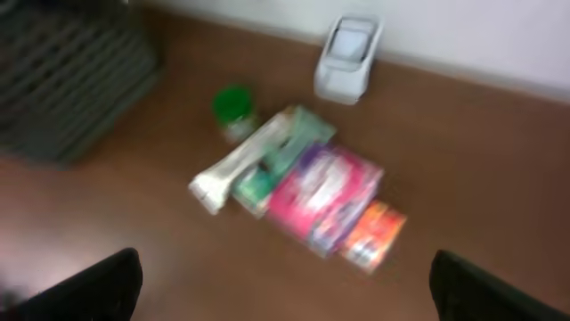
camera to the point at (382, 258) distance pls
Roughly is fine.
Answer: Close to 41 cm.
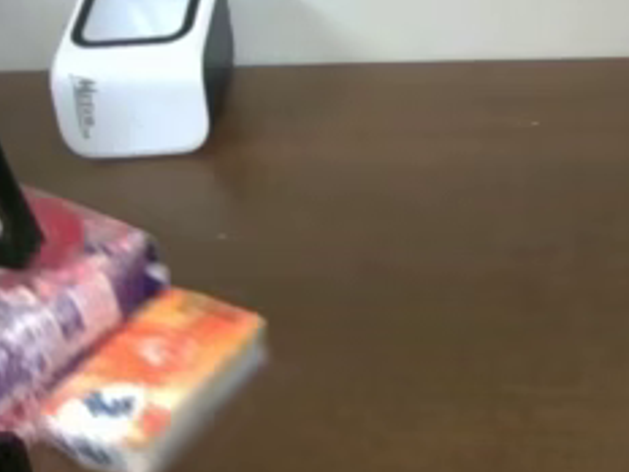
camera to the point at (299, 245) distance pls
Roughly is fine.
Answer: Close to 45 cm.
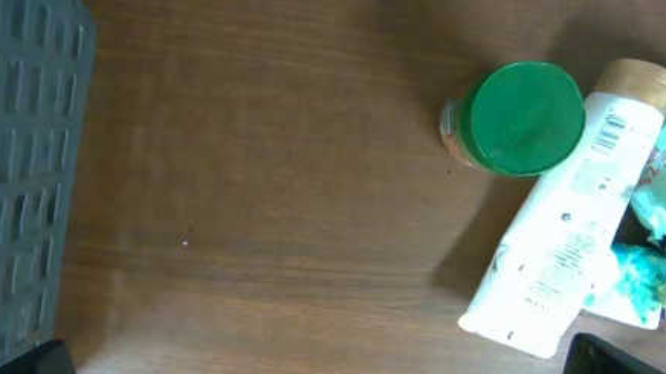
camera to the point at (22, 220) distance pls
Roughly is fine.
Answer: Close to 29 cm.
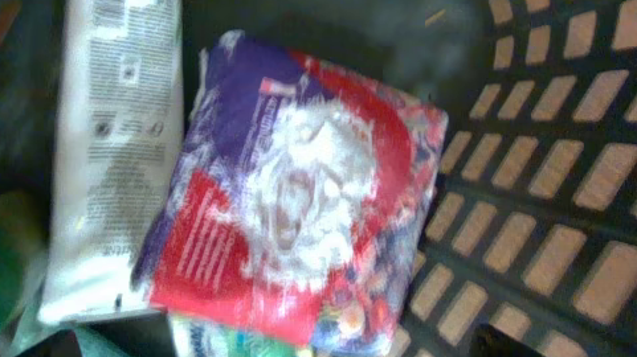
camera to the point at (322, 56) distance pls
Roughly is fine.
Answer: Close to 25 cm.
